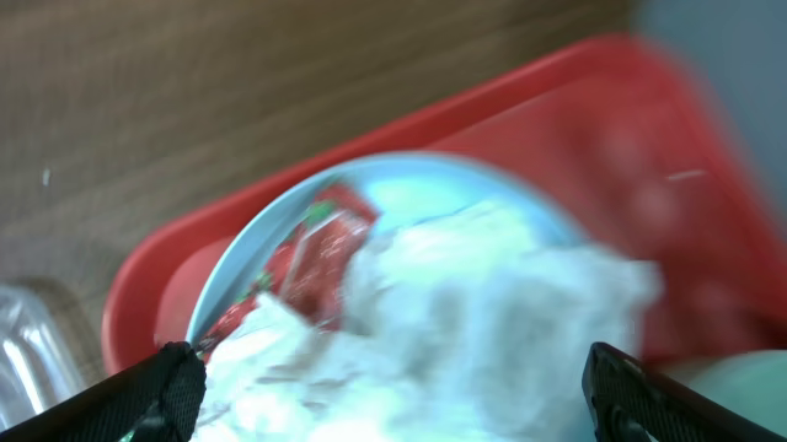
The left-right offset of the pale blue plate at (252,247) with respect to the end effector is 6 centimeters left.
Laterally, the crumpled white paper napkin at (492,321) lies away from the gripper tips by 4 centimeters right.
Distance from the fingertips to the small red wrapper at (322,251): 9 centimeters.
The along-axis distance from the fingertips to the crumpled white paper napkin at (492,321) works out to 6 centimeters.
Depth-wise, along the approach, the pale blue plate at (252,247) lies in front of the fingers by 8 centimeters.
